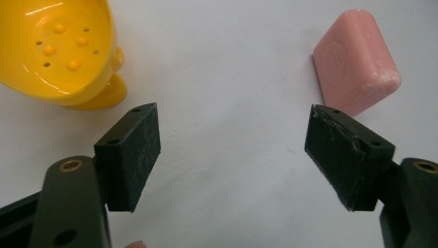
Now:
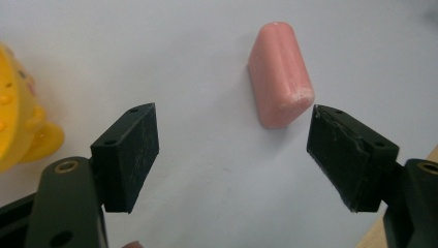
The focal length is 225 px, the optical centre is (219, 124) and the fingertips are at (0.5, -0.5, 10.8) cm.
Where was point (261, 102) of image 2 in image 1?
[332, 88]
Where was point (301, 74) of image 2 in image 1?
[386, 58]
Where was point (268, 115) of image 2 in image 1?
[341, 99]
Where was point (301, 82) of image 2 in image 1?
[387, 65]
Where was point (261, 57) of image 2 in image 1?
[340, 41]
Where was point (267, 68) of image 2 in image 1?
[348, 50]
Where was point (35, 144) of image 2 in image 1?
[104, 89]
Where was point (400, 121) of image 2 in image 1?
out of view
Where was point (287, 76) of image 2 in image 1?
[373, 58]
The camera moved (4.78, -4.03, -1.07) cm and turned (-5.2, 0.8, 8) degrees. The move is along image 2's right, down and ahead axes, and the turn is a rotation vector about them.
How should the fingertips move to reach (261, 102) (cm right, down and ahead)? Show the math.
Match in image 1: (332, 88)
Lens distortion: small
Corrected for the turn = (332, 88) rotated by (5.2, -0.8, -8) degrees = (323, 52)
Parallax in x = 323 - 261 = 62 px
Pixels from centre = 323 - 219 = 104 px
Depth = (focal length · move right - pixels from centre · move ahead) / parallax = (225 · 4.78 - 104 · (-1.07)) / 62 = (1075.5 - (-111.28)) / 62 = 1186.78 / 62 = 19.1 cm
Right of the camera = (x - centre x) · depth / focal length = (261 - 219) · 19.1 / 225 = 3.6 cm
Down from the camera = (y - centre y) · depth / focal length = (102 - 124) · 19.1 / 225 = -1.9 cm
From the fingertips = (right, down, depth) - fingertips = (3.6, -1.9, 19.1) - (0.5, -0.5, 10.8) = (3.1, -1.4, 8.3) cm
Would the fingertips close on that exact spot? no
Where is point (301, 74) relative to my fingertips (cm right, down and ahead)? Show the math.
Match in image 1: (386, 58)
Lens distortion: small
Corrected for the turn = (386, 58) rotated by (5.2, -0.8, -8) degrees = (375, 13)
Parallax in x = 375 - 301 = 74 px
Pixels from centre = 375 - 219 = 156 px
Depth = (focal length · move right - pixels from centre · move ahead) / parallax = (225 · 4.78 - 156 · (-1.07)) / 74 = (1075.5 - (-166.92)) / 74 = 1242.42 / 74 = 16.8 cm
Right of the camera = (x - centre x) · depth / focal length = (301 - 219) · 16.8 / 225 = 6.1 cm
Down from the camera = (y - centre y) · depth / focal length = (74 - 124) · 16.8 / 225 = -3.7 cm
From the fingertips = (right, down, depth) - fingertips = (6.1, -3.7, 16.8) - (0.5, -0.5, 10.8) = (5.6, -3.2, 6.0) cm
Would the fingertips close on that exact spot? no
